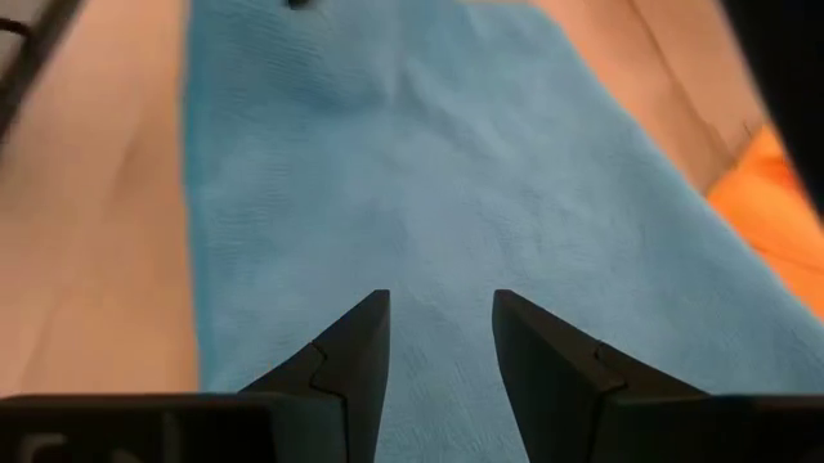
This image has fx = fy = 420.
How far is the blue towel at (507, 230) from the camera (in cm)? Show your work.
True size ≈ 21.3 cm
Edges: (191, 230), (730, 230)
Size in pixels = 730 - 191 = 539 px
Distance = focal length · true size / size in pixels = 420 · 21.3 / 539 = 16.6 cm
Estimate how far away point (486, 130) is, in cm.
19.0
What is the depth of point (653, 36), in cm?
24.8
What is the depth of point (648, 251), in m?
0.163
